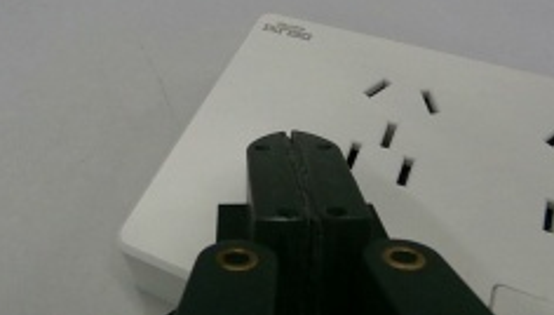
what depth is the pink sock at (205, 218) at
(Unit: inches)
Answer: I'd need a view that shows the pink sock, and this one doesn't.
